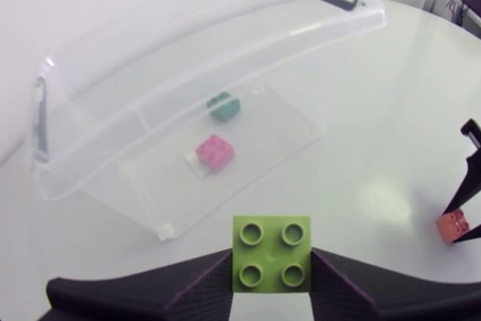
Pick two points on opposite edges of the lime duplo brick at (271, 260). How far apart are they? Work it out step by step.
Actual span ~ 3.3 cm
Endpoints: (271, 215), (271, 293)
Span in the image = 293 - 215 = 78 px
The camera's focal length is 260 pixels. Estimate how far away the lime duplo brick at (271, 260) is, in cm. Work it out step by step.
Depth = focal length * actual span / span in the image = 260 * 3.3 / 78 = 11.0 cm
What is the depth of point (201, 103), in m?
0.121
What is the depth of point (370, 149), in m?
0.306
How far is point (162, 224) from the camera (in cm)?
26.1
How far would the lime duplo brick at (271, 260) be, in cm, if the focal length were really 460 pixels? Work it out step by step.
Depth = focal length * actual span / span in the image = 460 * 3.3 / 78 = 19.5 cm
